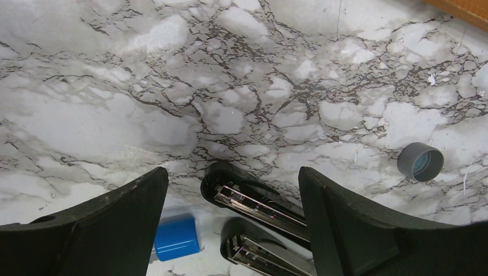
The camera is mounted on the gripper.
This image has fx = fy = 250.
Q1. Not the length, the width: how wide is the grey cup-like cap located at (420, 158)?
A) 0.066 meters B) 0.037 meters C) 0.020 meters
A1. B

Q2. Need depth of the grey cup-like cap located at (420, 158) from the camera.
A) 0.225 meters B) 0.136 meters
A2. A

Q3. Distance, the small blue cap located at (176, 240) to the grey cup-like cap located at (420, 158)?
A) 0.394 meters B) 0.223 meters
A3. B

